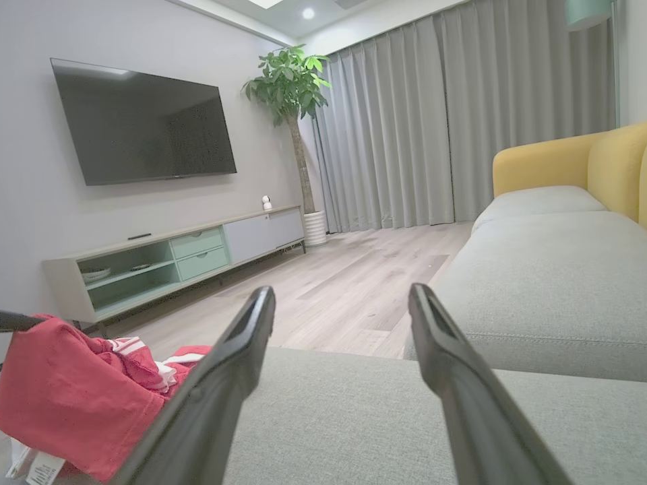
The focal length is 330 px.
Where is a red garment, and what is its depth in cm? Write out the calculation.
Position in the image: (75, 406)
Endpoints: (51, 454), (105, 340)
Size in the image = sqrt((105 - 51)^2 + (454 - 340)^2) = 126 px
True size ≈ 13.9 cm
Distance = focal length * true size / size in the image = 330 * 13.9 / 126 = 36.4 cm
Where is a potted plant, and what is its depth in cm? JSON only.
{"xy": [287, 86], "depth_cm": 322.3}
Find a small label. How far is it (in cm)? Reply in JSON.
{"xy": [48, 465], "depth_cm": 32.0}
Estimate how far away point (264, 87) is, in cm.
321.4
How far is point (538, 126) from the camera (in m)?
3.094
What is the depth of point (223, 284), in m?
2.680
